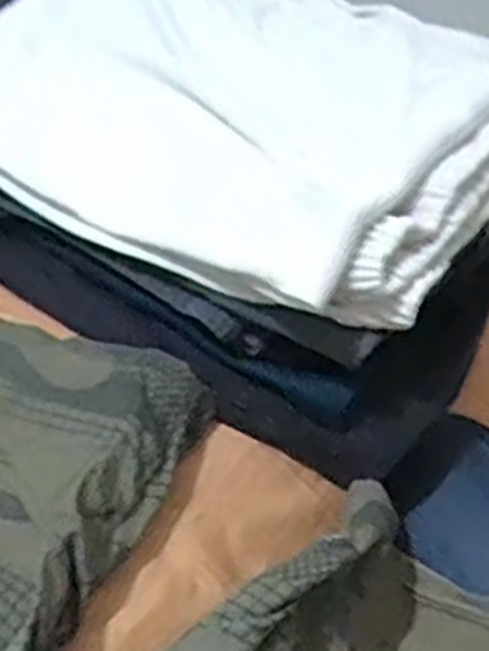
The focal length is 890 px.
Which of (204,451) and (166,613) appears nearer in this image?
(166,613)

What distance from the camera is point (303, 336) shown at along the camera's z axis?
0.405 meters

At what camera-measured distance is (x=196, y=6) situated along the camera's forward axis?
50.3 centimetres

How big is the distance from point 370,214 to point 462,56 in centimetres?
10.6

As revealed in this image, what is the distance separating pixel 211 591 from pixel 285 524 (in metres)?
0.054

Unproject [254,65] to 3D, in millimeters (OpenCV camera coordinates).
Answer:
(5, -133, 470)

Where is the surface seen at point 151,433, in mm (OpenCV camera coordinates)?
(-43, 50, 405)

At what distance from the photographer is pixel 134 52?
47.9 centimetres

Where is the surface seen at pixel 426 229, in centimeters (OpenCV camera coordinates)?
(7.8, -4.1, 38.9)

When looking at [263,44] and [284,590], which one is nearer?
[284,590]

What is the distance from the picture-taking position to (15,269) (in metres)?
0.509

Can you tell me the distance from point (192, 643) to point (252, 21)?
326 millimetres

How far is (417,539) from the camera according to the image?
0.470 m

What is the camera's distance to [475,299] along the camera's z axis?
48.9 cm

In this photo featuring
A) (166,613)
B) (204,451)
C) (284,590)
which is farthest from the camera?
(204,451)

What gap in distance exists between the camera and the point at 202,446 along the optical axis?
43.8 centimetres

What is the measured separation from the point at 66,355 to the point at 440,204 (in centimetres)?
19.5

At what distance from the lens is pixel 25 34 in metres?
0.497

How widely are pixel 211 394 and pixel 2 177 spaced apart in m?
0.158

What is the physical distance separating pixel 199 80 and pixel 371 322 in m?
0.165

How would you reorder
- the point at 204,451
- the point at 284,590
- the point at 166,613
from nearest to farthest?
the point at 284,590 < the point at 166,613 < the point at 204,451

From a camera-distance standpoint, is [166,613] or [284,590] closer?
[284,590]

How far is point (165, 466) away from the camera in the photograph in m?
0.406
